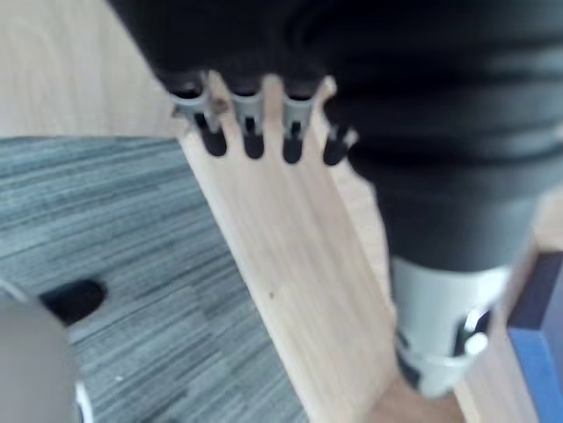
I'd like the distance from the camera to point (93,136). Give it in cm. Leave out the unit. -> 47.4
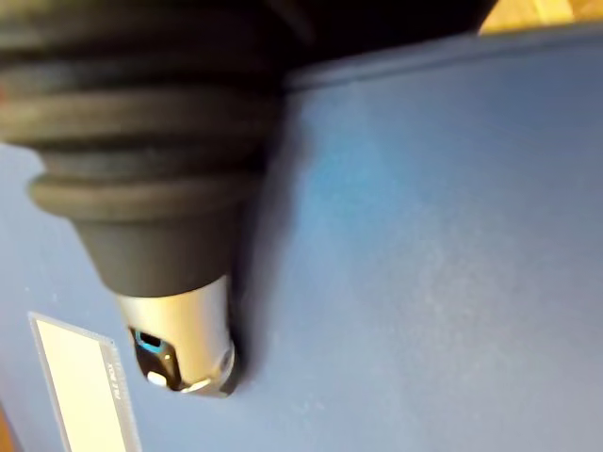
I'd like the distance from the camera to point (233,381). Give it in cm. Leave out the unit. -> 18.0
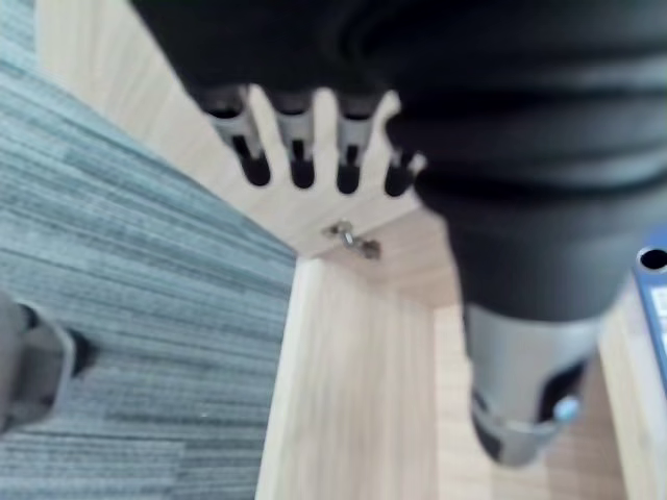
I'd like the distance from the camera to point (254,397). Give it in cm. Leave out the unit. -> 48.3
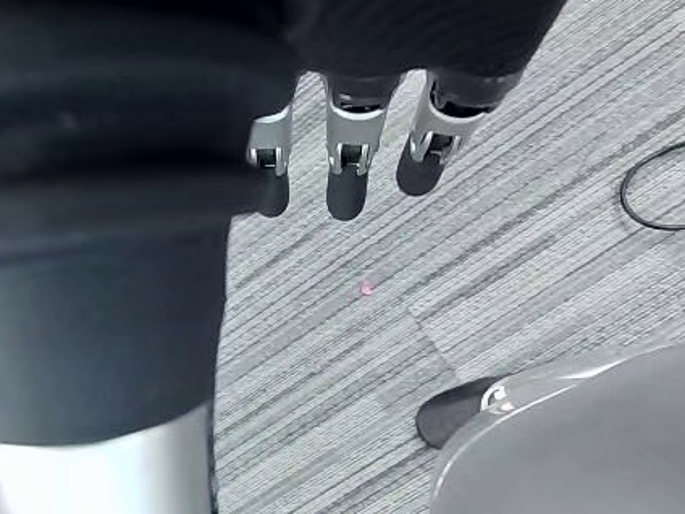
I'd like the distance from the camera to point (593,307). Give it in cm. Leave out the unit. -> 59.9
